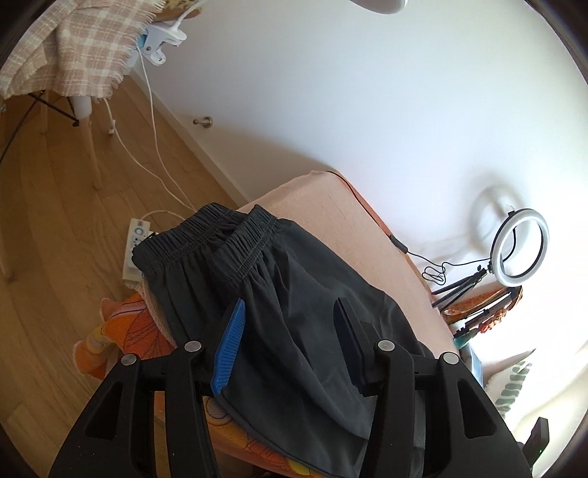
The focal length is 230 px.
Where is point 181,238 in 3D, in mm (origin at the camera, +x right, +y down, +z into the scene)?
(-82, -3, 155)

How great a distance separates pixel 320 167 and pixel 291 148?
10.9 cm

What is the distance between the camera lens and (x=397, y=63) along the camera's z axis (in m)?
0.43

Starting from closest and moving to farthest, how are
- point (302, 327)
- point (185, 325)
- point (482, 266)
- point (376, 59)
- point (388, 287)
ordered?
point (185, 325)
point (302, 327)
point (388, 287)
point (376, 59)
point (482, 266)

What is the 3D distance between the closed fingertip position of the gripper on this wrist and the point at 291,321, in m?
0.04

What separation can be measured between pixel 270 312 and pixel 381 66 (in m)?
0.68

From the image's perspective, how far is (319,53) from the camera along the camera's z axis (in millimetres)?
490

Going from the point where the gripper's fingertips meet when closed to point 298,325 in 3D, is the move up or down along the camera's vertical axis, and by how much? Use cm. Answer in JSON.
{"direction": "down", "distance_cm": 2.8}

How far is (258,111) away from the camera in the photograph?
64.2 centimetres

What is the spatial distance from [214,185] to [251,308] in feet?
2.39

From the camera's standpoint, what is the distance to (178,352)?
67 millimetres

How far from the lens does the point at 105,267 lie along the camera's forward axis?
14.68 inches

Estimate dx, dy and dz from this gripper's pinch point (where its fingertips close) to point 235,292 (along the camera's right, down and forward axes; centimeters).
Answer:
(-3.6, -0.3, 1.0)

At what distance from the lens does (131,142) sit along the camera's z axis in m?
0.58

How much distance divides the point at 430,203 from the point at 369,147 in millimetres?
246

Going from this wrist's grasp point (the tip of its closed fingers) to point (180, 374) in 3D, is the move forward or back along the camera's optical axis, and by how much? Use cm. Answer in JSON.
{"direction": "back", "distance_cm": 7.3}

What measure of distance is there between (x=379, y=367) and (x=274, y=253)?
0.446 ft

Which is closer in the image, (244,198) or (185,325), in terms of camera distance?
(185,325)

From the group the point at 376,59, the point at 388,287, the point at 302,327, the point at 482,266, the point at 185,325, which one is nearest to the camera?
the point at 185,325

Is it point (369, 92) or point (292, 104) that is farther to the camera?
point (292, 104)

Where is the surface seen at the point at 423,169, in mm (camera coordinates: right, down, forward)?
(378, -209, 536)

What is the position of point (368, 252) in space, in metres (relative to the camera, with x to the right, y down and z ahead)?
(0.142, 0.017, 0.398)

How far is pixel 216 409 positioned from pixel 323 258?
0.575 ft

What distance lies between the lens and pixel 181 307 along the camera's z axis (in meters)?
0.12

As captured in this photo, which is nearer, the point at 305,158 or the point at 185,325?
the point at 185,325

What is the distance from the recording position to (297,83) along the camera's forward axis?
1.837 ft

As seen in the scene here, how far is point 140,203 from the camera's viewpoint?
517 mm
